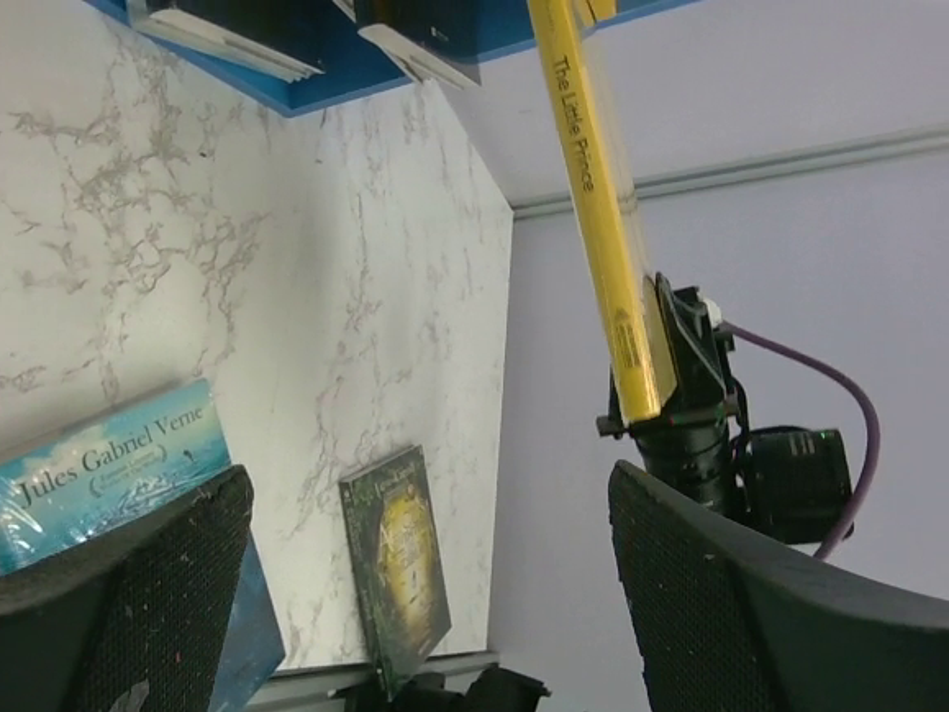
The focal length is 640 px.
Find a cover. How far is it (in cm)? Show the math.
Pixel: (385, 501)
Edge pixels: (380, 465), (415, 673)
Size in the image = √((415 - 380)² + (673 - 465)²) = 211 px
Physical size ≈ 21.8 cm
Distance = focal length · physical size / size in the image = 640 · 21.8 / 211 = 66.1 cm
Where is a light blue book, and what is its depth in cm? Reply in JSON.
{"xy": [25, 507], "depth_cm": 30.4}
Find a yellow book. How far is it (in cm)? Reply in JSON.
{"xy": [597, 164], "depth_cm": 23.9}
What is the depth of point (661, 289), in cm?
33.3
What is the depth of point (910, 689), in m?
0.054
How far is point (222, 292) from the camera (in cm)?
46.6
